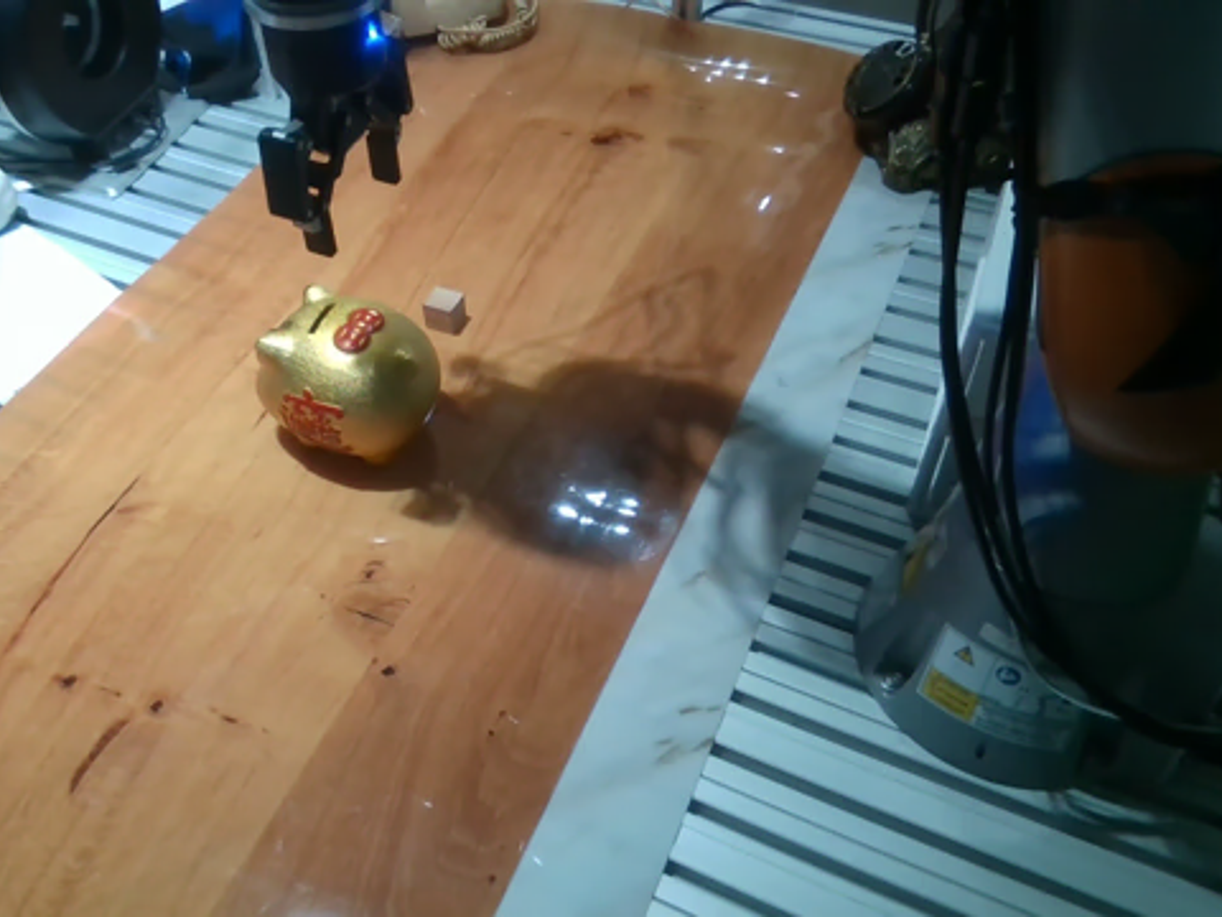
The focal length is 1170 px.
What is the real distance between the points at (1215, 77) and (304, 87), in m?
0.490
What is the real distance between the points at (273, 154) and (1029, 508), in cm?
49.8
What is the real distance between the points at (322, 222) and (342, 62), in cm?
11.3
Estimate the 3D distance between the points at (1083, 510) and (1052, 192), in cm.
23.1
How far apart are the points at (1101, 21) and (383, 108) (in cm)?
46.6
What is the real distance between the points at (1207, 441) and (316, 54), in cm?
51.8
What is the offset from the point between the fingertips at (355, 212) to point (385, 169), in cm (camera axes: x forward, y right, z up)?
1.6, 2.0, 3.5
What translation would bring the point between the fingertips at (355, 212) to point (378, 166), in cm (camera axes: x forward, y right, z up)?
1.8, 1.4, 3.7
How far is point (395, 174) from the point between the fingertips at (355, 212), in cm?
4.4
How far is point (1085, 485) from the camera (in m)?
0.548
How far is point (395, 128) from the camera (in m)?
0.827
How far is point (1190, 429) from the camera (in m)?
0.492
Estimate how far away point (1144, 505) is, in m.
0.533
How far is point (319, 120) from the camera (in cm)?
74.0
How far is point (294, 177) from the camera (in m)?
0.734
